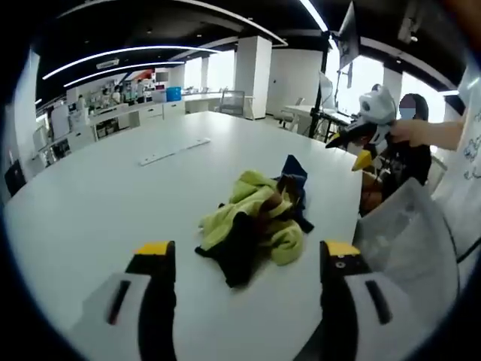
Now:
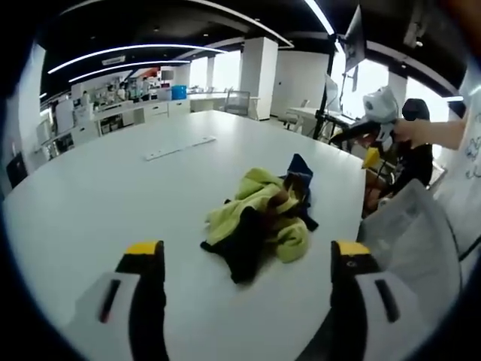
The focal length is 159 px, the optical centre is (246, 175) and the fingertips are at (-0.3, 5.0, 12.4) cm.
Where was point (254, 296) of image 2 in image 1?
[249, 300]
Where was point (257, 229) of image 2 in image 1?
[250, 233]
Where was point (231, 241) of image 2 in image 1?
[223, 247]
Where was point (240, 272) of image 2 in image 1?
[235, 277]
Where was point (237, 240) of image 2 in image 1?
[229, 246]
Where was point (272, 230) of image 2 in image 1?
[266, 234]
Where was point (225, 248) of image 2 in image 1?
[218, 253]
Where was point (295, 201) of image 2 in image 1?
[289, 204]
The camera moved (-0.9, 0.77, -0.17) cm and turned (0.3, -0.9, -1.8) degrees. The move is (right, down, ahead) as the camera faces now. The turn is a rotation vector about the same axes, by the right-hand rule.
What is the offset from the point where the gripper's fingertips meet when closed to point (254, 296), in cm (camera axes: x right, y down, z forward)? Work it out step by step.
Match in image 1: (249, 300)
Lens distortion: too large to triangulate
Estimated depth ~ 16.4 cm
Right of the camera ~ 1.0 cm
Down from the camera ~ 16.0 cm
From the fingertips = (right, down, depth) - fingertips = (1.0, 16.0, 16.4) - (-0.3, 5.0, 12.4) = (1.3, 11.0, 4.0) cm
Would the fingertips close on that exact spot? no
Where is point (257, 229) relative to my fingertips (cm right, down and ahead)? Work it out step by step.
Match in image 1: (250, 233)
Lens distortion: small
Corrected for the turn = (250, 233) rotated by (-0.3, 0.9, 1.8) degrees = (251, 234)
Shift in x = 251 - 257 = -6 px, too small to triangulate
Estimated depth ~ 20.9 cm
Right of the camera ~ 1.5 cm
Down from the camera ~ 7.3 cm
From the fingertips = (right, down, depth) - fingertips = (1.5, 7.3, 20.9) - (-0.3, 5.0, 12.4) = (1.8, 2.3, 8.5) cm
Would the fingertips close on that exact spot? no
